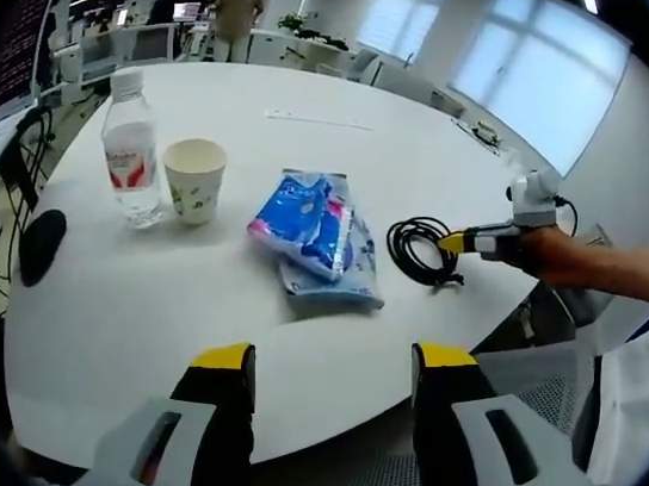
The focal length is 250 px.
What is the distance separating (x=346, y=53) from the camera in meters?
2.64

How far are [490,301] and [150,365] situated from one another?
44.7 cm

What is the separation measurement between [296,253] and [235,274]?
6.6 centimetres

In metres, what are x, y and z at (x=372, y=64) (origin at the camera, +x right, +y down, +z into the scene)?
(0.579, -2.209, 2.519)

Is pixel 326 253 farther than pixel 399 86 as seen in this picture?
No

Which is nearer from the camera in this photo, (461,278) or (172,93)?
(461,278)

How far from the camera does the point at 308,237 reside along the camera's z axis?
0.850ft

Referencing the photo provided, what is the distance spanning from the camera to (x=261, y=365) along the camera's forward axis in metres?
0.19

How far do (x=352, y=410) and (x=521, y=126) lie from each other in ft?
9.10

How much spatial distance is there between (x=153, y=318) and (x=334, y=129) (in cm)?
53.2

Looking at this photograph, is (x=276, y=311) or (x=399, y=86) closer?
(x=276, y=311)

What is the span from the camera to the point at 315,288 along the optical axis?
0.783 feet

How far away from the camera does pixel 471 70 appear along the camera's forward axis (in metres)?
1.97

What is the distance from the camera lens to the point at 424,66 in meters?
2.48

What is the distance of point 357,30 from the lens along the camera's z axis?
3236 mm

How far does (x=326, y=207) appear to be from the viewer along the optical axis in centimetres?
31.9

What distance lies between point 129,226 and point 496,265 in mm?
590

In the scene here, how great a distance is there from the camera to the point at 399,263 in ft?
1.05

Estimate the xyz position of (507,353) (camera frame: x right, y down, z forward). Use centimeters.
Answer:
(21.6, 13.4, 22.0)

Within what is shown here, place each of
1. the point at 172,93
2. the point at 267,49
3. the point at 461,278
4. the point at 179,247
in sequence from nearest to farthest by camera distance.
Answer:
the point at 179,247, the point at 461,278, the point at 172,93, the point at 267,49

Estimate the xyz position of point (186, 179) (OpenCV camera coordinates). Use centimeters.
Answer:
(-13.1, -5.9, 20.7)

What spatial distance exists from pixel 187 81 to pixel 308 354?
0.79 meters

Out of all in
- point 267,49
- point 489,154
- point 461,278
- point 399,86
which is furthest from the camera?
point 267,49
